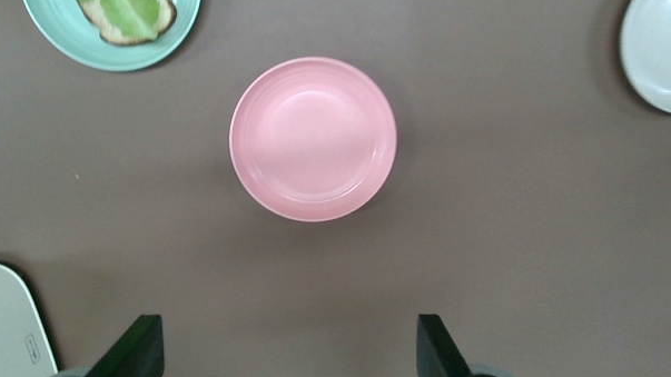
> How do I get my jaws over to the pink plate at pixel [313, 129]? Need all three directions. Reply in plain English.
I'd say 0.1 inches to the right, 2.7 inches up and 14.7 inches forward.
